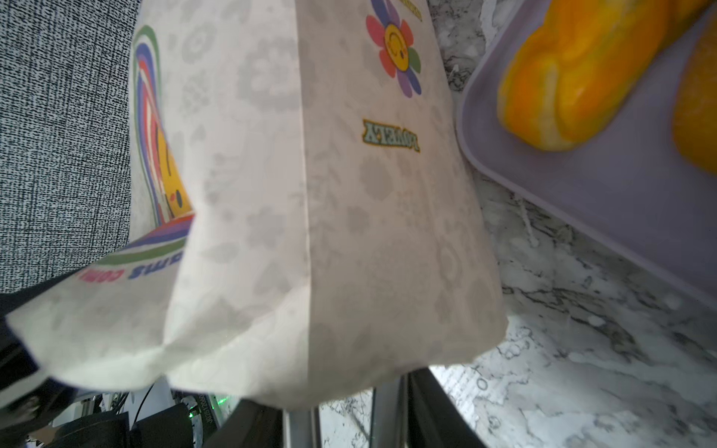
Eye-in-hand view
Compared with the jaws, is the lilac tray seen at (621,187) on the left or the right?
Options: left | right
right
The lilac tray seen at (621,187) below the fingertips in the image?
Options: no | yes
no
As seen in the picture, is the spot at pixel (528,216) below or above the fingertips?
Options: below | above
above
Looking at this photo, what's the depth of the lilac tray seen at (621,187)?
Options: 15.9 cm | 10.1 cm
10.1 cm
